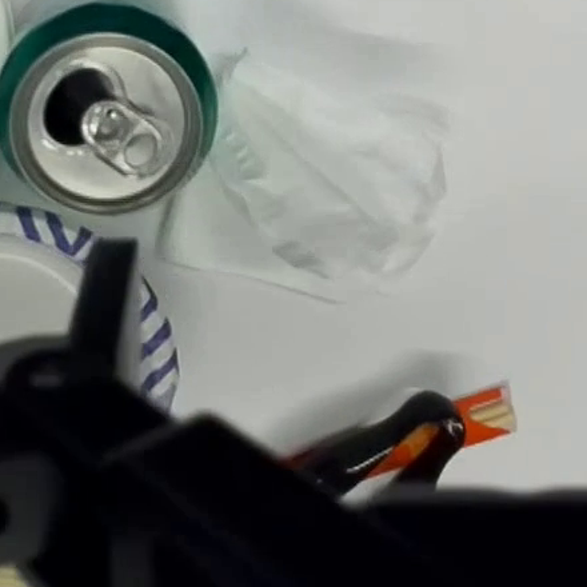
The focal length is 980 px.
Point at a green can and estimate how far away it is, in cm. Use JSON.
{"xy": [104, 92], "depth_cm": 27.3}
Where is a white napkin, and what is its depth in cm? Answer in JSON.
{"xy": [306, 206], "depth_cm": 42.0}
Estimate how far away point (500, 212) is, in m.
0.437
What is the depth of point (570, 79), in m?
0.422
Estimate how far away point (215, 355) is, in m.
0.438
